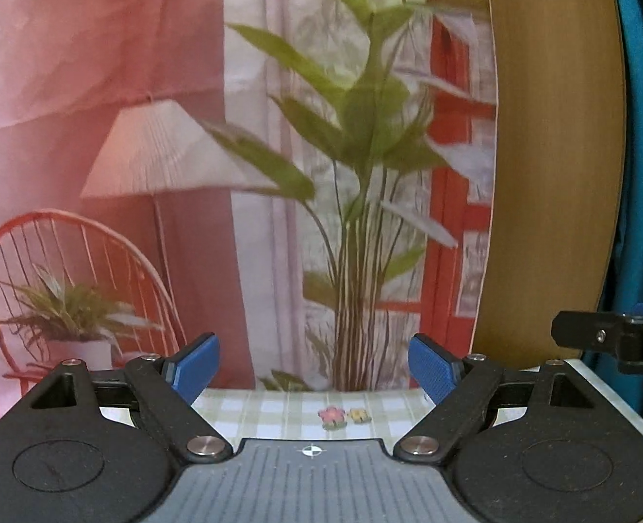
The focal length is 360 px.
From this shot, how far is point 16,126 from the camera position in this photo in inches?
14.18

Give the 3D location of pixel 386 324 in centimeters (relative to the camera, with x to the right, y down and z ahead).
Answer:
(10.0, 9.8, 55.6)

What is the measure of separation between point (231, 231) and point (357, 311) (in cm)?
21.8

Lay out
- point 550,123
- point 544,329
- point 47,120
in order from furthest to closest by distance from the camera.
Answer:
point 544,329 > point 550,123 > point 47,120

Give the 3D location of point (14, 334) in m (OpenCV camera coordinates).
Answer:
(-0.561, 0.140, 0.479)

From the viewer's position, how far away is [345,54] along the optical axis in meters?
0.410

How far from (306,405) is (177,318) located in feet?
0.799

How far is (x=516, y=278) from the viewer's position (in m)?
0.539

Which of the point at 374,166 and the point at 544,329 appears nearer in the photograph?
the point at 374,166

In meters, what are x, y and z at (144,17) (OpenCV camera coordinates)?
(-0.228, -0.313, 0.350)

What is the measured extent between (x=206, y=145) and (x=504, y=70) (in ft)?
1.468

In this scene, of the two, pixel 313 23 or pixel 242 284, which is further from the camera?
pixel 242 284

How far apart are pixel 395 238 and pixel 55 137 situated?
508mm

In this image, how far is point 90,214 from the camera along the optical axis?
43.8 cm

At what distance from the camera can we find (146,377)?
0.083 meters

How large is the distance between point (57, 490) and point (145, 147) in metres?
0.463

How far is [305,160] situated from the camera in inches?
18.11

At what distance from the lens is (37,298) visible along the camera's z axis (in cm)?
46.9

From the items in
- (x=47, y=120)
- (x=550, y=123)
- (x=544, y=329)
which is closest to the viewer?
(x=47, y=120)

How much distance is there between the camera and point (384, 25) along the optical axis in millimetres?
388

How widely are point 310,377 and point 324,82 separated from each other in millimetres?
450

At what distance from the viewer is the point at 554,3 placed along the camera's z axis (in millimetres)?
392
